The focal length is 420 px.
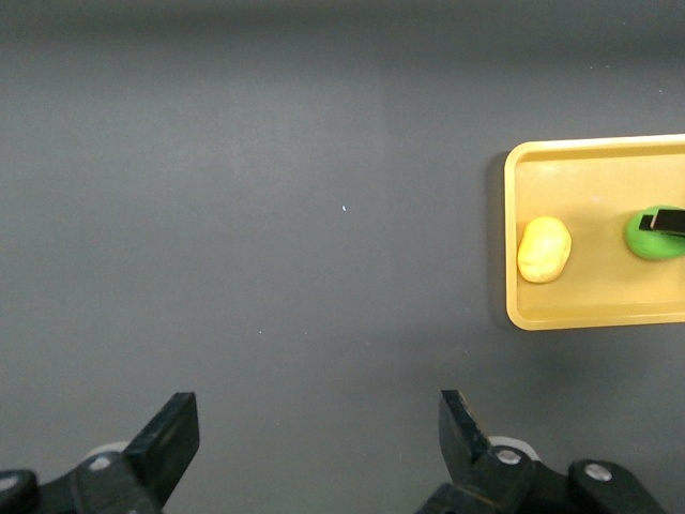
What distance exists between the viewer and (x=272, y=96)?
582mm

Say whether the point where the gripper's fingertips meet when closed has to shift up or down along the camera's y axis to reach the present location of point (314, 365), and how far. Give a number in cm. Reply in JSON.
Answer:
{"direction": "down", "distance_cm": 9.3}

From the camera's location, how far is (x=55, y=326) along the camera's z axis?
0.613 m

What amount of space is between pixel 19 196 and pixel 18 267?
103 millimetres

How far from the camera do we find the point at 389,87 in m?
0.581

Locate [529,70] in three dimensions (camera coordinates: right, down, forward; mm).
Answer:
(258, -269, 578)

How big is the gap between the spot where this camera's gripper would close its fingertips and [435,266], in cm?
46.5

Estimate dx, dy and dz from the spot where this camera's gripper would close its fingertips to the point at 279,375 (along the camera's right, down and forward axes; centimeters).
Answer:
(-8.8, 10.8, 45.6)

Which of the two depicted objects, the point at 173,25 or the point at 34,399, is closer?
the point at 173,25

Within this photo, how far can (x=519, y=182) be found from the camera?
59.0 cm

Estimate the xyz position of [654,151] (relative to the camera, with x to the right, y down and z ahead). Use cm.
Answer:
(43.4, -15.5, 57.8)

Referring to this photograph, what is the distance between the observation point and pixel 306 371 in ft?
2.031

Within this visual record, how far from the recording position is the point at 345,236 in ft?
1.970

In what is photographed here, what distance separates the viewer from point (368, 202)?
0.596 metres

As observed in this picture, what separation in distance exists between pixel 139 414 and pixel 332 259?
0.378m

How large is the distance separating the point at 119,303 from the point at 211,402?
200mm

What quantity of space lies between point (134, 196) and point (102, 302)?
0.165 metres

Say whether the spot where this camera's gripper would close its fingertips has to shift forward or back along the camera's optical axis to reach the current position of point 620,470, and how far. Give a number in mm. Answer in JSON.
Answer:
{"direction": "back", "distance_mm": 67}

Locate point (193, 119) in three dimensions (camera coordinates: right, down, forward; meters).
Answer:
(-0.216, -0.202, 0.585)

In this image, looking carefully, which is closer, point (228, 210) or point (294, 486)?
point (228, 210)

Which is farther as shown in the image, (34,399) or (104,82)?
(34,399)

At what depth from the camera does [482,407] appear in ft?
2.047

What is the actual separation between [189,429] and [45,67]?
0.659m

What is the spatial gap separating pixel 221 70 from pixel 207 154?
11.9 centimetres

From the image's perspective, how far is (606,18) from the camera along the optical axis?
0.572 metres
